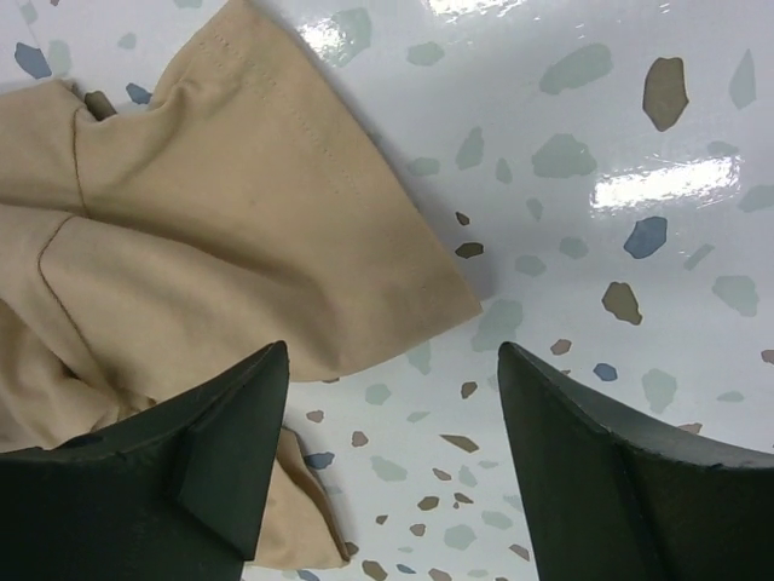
Right or left: which way to slide the gripper toward the tan cloth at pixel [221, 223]?
I'm going with left.
How far ahead of your fingertips is the tan cloth, counting only the way the gripper faces? Roughly is fine.
69 mm along the approach axis.
